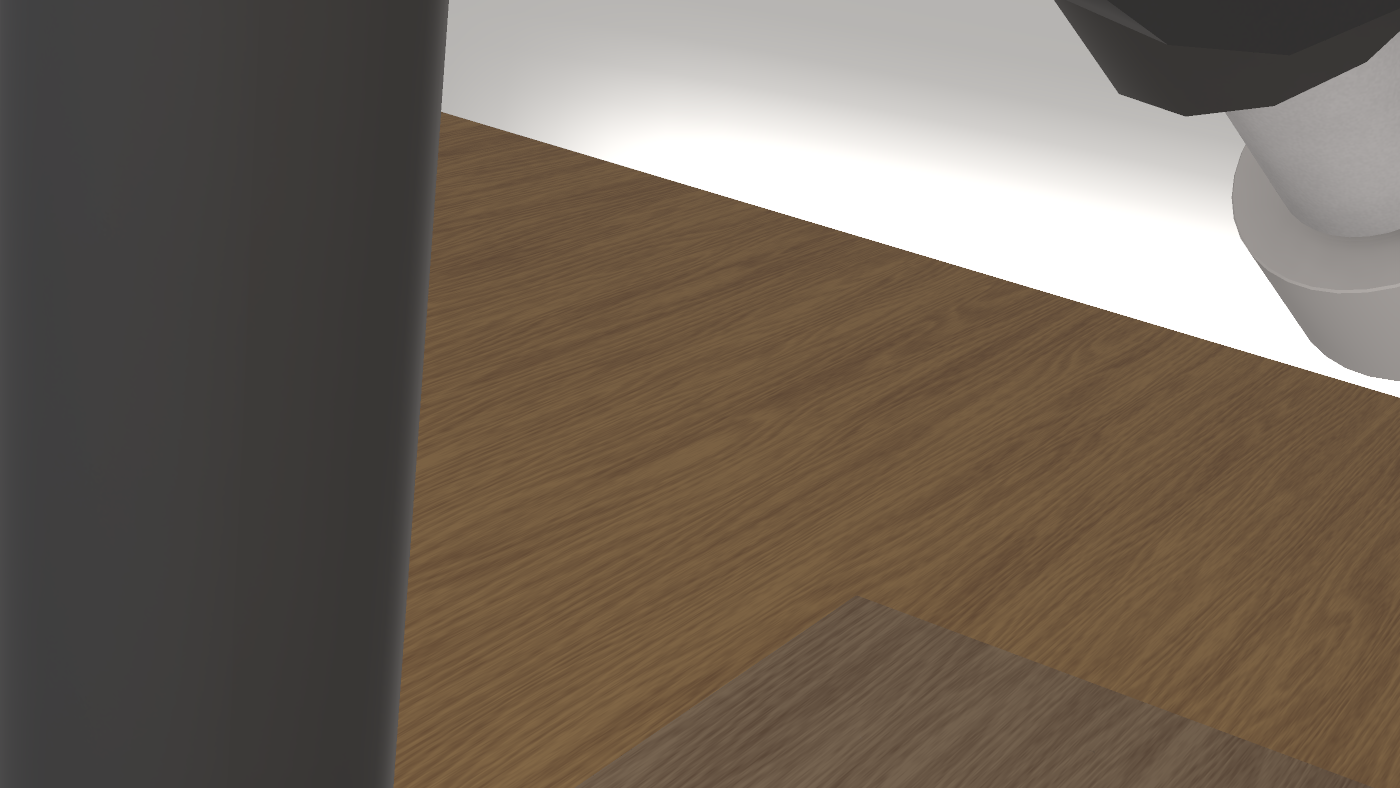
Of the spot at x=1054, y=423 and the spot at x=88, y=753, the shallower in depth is the spot at x=88, y=753.
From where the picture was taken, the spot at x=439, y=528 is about 10.4 feet away.
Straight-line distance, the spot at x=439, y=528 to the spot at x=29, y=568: 9.1 feet.
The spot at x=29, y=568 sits 1.4 feet from the camera.
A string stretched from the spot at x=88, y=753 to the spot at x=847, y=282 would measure 14.1 feet.
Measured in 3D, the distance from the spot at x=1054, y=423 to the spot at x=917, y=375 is 0.9 feet.
